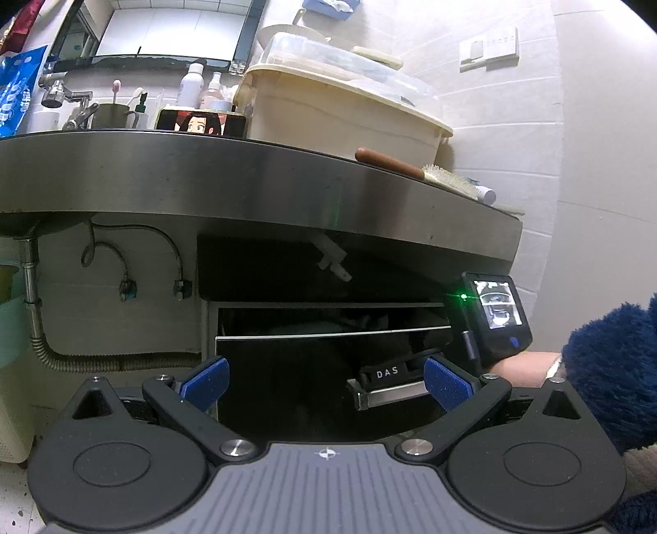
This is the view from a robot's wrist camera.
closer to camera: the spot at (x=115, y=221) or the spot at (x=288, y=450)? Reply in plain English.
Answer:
The spot at (x=288, y=450) sits closer.
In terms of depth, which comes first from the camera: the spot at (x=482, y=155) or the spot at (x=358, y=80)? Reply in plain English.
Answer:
The spot at (x=358, y=80), by the look of it.
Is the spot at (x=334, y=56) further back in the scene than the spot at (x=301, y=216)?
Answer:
Yes.
